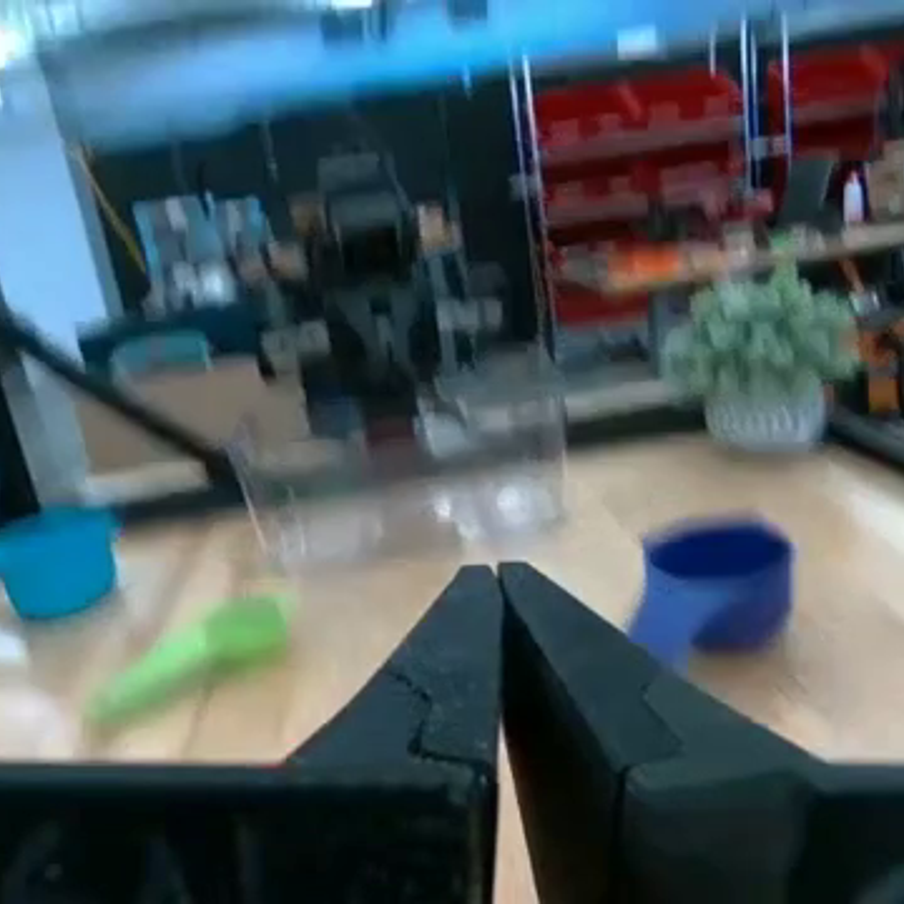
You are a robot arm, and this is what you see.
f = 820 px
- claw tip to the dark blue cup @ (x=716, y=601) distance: 31 centimeters.
